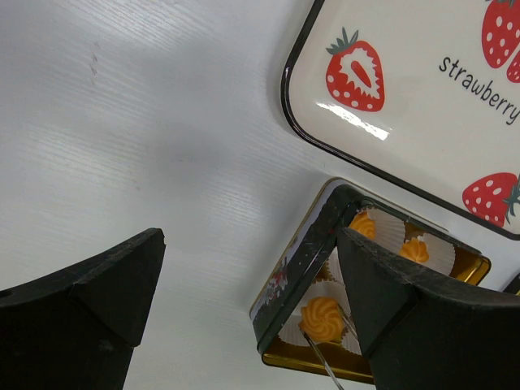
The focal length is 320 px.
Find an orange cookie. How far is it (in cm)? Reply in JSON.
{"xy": [322, 322], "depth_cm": 29.9}
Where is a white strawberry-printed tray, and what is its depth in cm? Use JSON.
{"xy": [403, 87], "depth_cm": 25.7}
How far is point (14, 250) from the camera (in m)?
0.239
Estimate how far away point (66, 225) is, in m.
0.241
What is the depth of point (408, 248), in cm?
31.6
